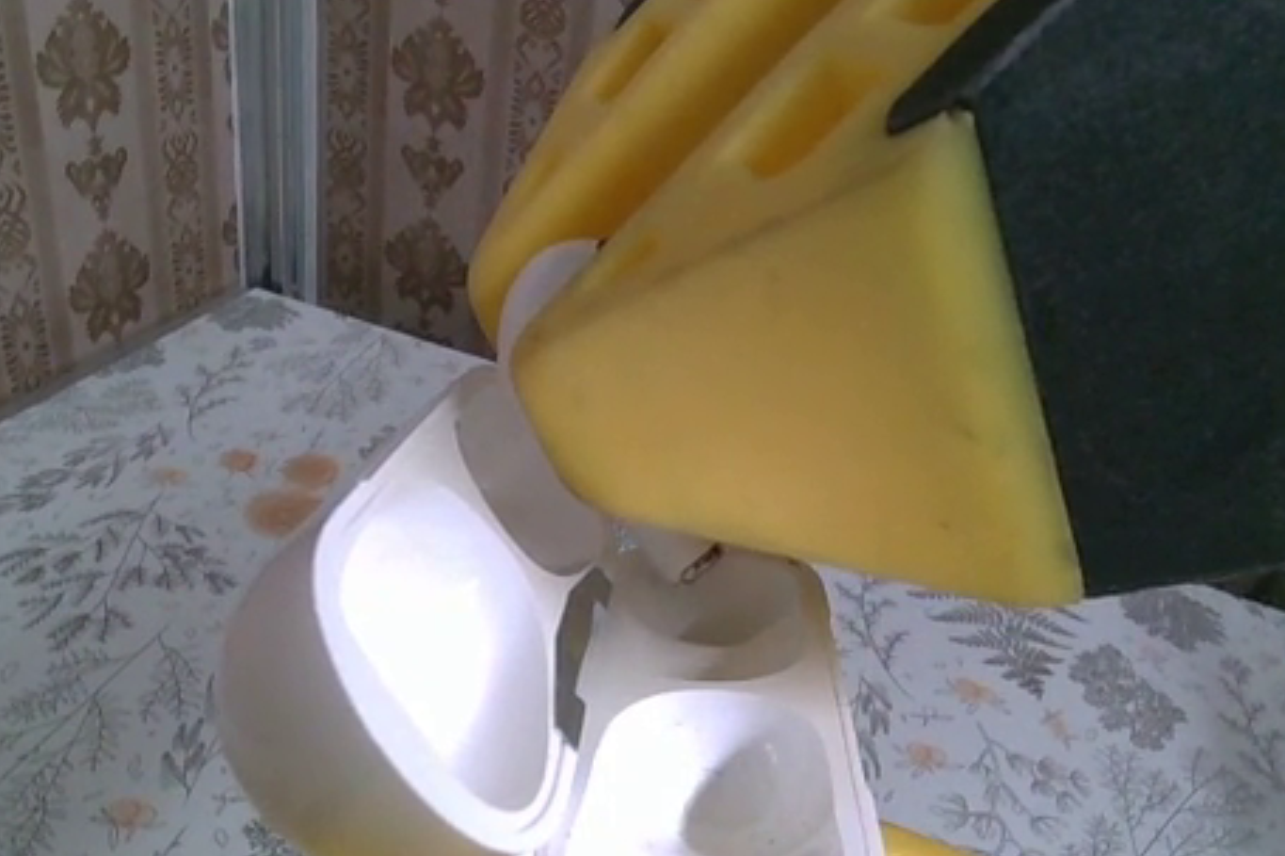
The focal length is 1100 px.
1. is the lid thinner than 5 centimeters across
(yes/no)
yes
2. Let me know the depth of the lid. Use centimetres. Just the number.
5.4
